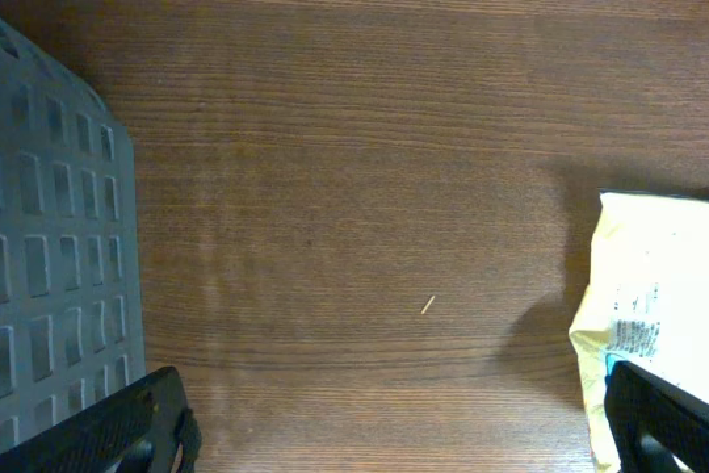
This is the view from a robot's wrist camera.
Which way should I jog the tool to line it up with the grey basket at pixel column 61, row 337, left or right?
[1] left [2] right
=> 1
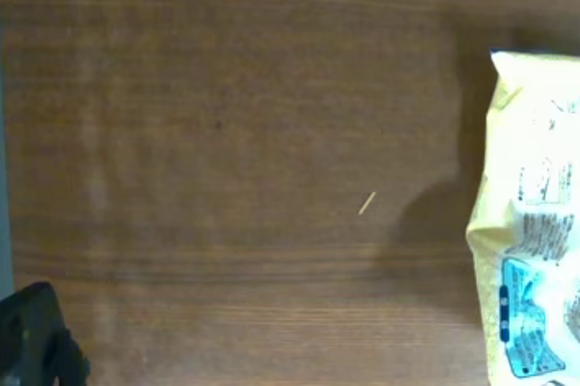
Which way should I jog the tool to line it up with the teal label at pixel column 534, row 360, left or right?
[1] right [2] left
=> 1
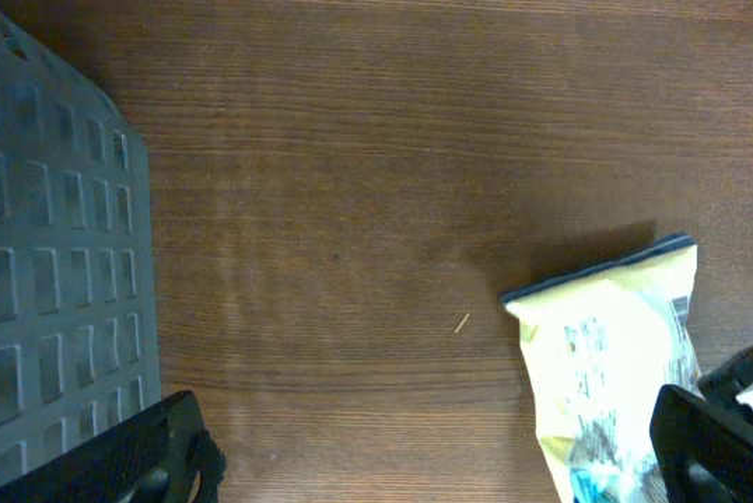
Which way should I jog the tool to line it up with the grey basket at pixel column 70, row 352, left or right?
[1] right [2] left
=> 2
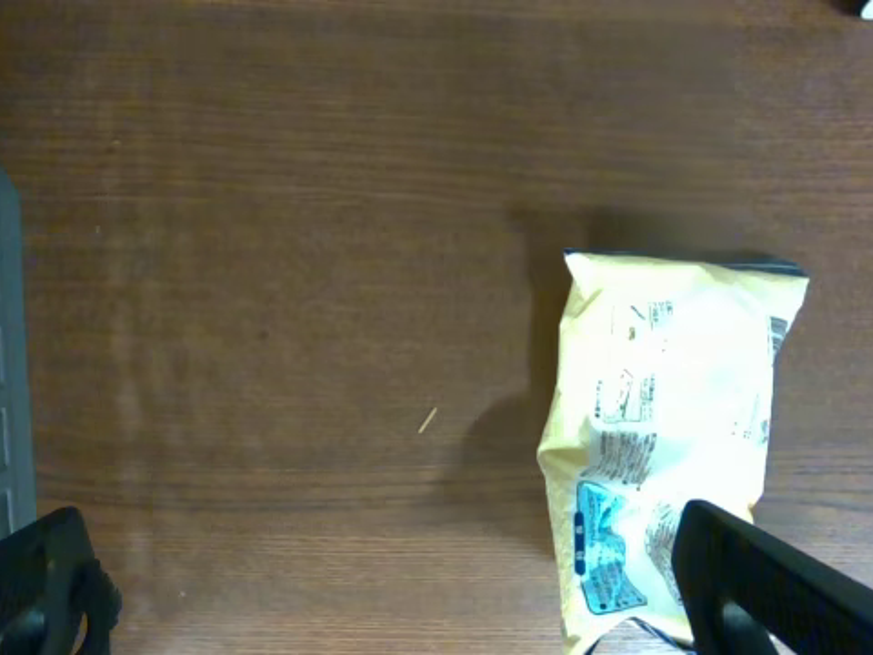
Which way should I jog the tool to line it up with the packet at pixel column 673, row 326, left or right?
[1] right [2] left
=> 1
